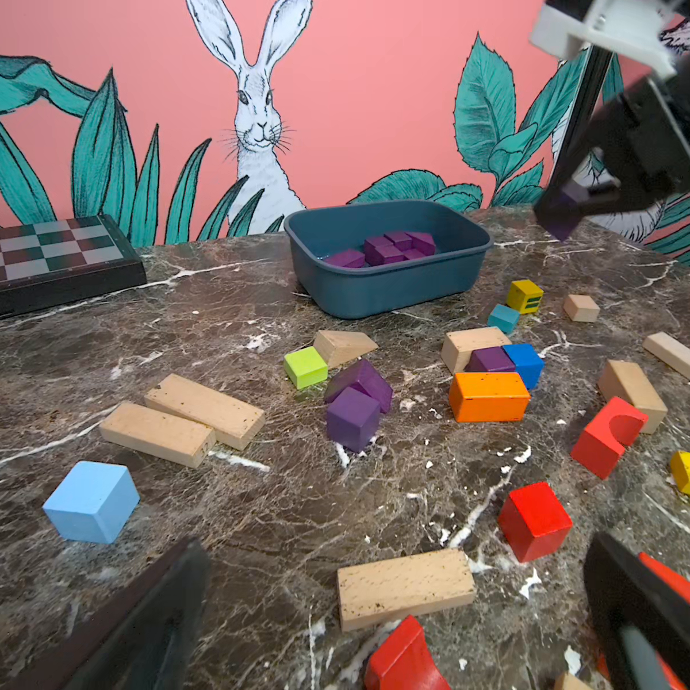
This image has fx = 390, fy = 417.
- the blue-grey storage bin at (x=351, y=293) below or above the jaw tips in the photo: above
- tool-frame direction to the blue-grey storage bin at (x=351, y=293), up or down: down
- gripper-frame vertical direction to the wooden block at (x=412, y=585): down
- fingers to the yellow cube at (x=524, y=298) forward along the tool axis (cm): 36.6
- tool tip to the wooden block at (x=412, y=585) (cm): 13.9
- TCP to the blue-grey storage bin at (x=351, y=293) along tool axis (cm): 31.4
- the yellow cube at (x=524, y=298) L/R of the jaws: right
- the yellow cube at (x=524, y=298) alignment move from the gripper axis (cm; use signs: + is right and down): 15.5, 8.3
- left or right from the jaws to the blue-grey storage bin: left
